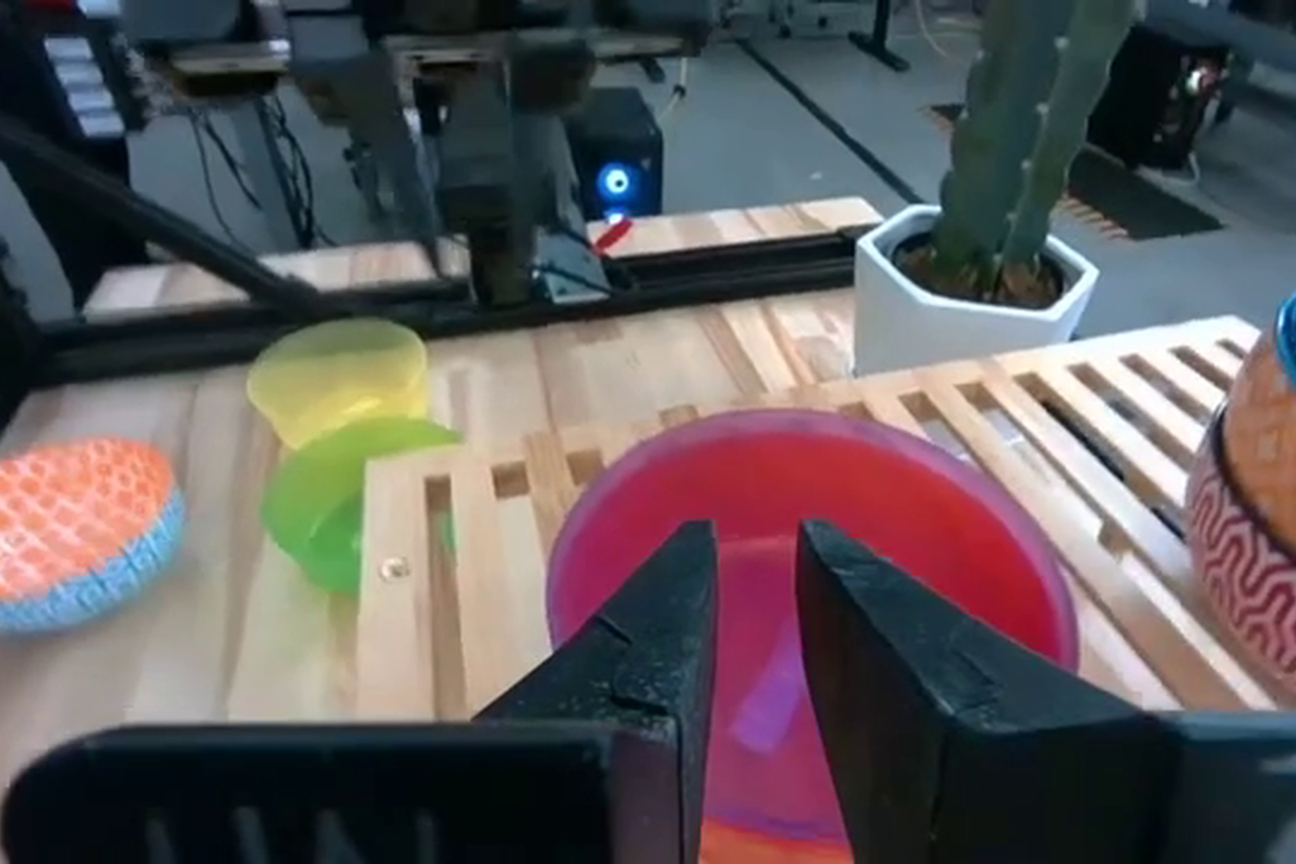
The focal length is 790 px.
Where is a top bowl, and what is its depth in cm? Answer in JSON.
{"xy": [334, 375], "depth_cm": 57.3}
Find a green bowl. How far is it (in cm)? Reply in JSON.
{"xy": [313, 495], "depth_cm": 48.4}
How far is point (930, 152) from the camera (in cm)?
337.2
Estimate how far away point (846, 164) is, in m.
3.24
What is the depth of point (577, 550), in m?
0.20
